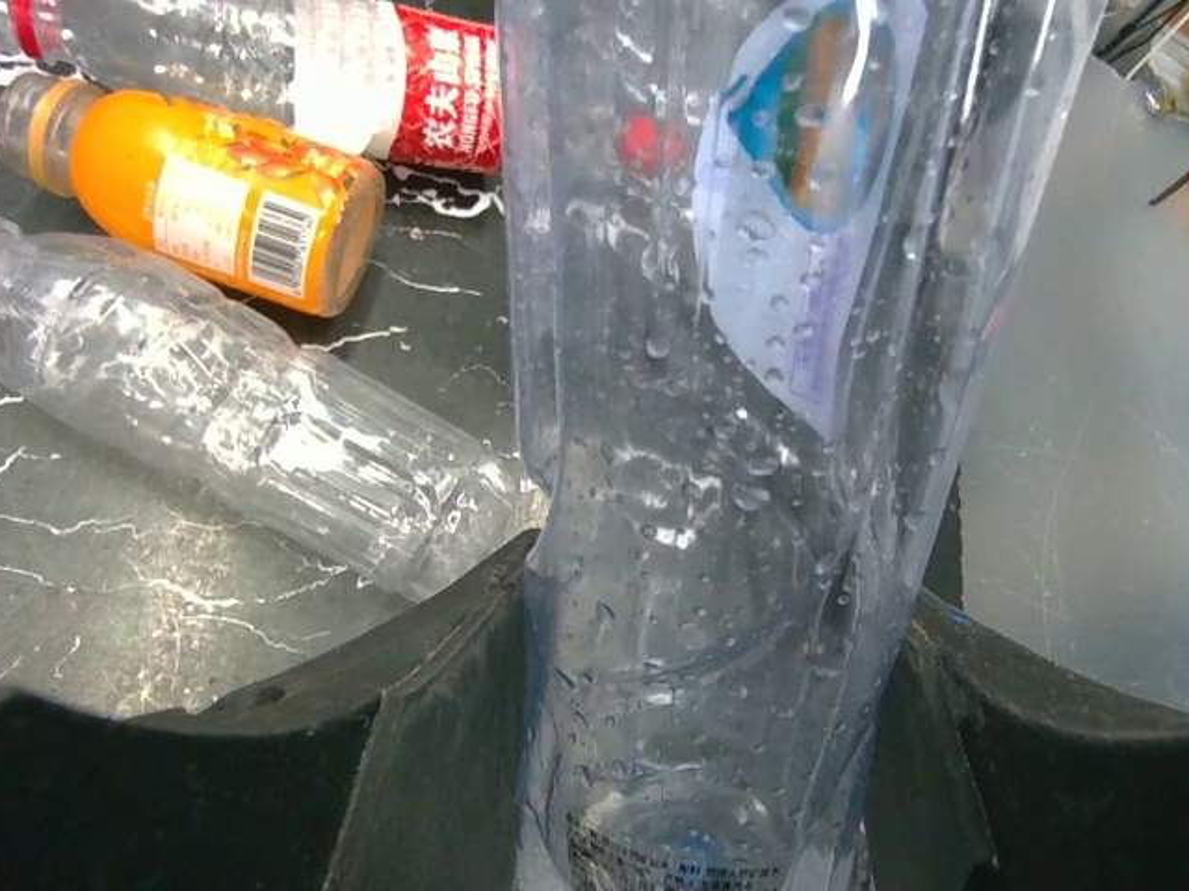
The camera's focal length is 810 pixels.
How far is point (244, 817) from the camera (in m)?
0.052
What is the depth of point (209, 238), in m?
0.277
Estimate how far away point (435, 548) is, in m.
0.324
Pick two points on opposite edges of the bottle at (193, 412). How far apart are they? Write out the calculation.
True size ≈ 6.8 cm
Edges: (164, 470), (248, 307)
Size in the image = sqrt((248 - 164)^2 + (470 - 307)^2) = 183 px
